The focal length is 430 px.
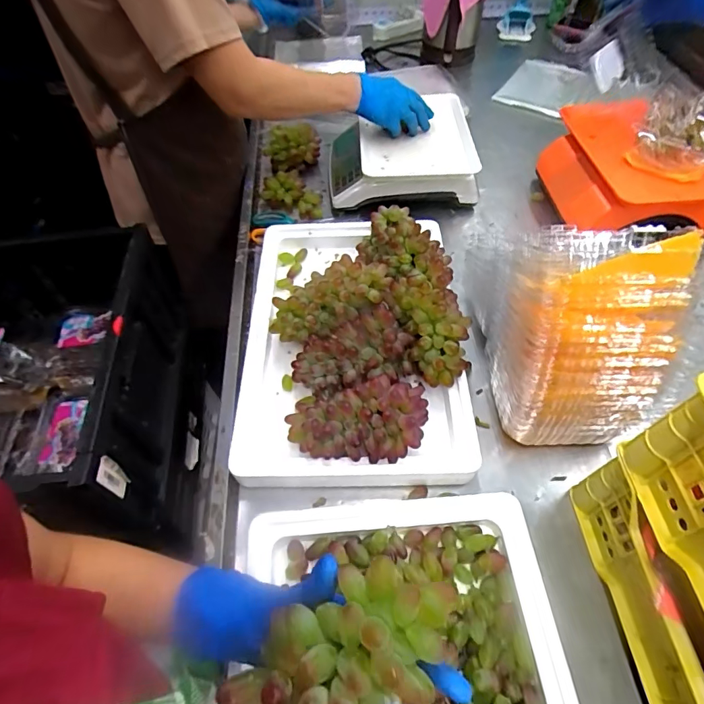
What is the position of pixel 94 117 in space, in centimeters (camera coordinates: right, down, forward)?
(-41.9, -38.2, 70.7)

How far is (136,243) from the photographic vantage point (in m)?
0.611

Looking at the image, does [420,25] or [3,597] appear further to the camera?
[420,25]

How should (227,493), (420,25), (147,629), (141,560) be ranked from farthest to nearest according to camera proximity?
(420,25) → (227,493) → (141,560) → (147,629)

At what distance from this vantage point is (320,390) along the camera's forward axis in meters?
0.563

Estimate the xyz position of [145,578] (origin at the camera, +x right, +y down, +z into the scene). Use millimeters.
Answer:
(-164, 179, 344)

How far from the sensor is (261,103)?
0.664 metres

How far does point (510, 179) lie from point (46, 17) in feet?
2.703

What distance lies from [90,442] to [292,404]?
249 millimetres

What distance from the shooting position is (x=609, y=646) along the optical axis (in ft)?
1.464

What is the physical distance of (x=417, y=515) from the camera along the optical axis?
1.580 ft

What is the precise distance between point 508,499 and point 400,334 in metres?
0.232

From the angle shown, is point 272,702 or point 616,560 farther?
point 616,560

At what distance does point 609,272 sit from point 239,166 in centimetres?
68.3

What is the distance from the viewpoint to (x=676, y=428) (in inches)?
13.97

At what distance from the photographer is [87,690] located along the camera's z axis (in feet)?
0.624

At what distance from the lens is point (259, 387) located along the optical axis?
609 mm

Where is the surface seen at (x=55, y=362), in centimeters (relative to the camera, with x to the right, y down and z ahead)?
(-44.8, 1.6, 65.5)

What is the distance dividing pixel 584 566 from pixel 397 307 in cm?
38.2

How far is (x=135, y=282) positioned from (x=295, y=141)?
48.8 cm

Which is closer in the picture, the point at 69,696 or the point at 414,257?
the point at 69,696

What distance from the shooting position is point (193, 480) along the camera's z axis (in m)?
0.722

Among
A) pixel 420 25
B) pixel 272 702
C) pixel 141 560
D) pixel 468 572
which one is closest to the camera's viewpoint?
pixel 272 702
